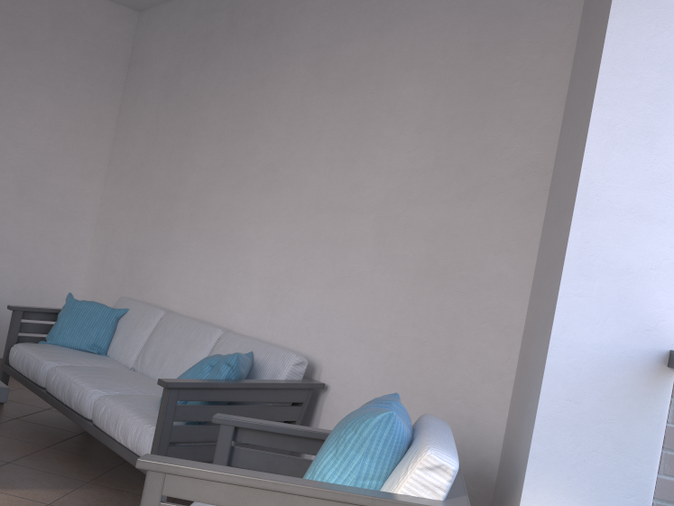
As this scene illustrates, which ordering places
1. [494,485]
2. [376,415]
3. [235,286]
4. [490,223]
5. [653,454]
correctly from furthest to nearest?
1. [235,286]
2. [490,223]
3. [494,485]
4. [653,454]
5. [376,415]

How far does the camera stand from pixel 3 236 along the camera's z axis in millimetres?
5717

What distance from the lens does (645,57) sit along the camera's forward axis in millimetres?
2350

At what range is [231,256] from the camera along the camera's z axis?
453cm

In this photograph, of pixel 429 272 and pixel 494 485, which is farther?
pixel 429 272

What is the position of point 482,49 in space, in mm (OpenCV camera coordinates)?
(596, -836, 3314)

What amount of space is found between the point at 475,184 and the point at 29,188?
3.84 meters

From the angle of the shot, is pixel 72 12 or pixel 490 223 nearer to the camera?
pixel 490 223

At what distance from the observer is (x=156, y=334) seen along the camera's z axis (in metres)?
4.52

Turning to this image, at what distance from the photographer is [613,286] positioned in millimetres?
2323

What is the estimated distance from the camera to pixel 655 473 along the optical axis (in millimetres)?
2281

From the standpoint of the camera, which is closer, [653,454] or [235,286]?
[653,454]

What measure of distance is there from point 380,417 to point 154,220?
365 centimetres

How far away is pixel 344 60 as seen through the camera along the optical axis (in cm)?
403

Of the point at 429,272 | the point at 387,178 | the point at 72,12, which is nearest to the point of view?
the point at 429,272

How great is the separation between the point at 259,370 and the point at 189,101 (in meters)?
2.30

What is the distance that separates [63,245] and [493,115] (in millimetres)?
3921

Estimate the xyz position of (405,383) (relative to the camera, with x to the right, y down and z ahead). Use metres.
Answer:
(0.28, 0.54, 3.32)

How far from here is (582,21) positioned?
2910mm

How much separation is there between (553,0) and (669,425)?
165 cm

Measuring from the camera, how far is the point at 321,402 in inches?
146

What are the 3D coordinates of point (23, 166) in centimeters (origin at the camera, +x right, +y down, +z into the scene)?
(-229, -63, 577)

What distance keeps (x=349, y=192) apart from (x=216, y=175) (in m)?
1.29
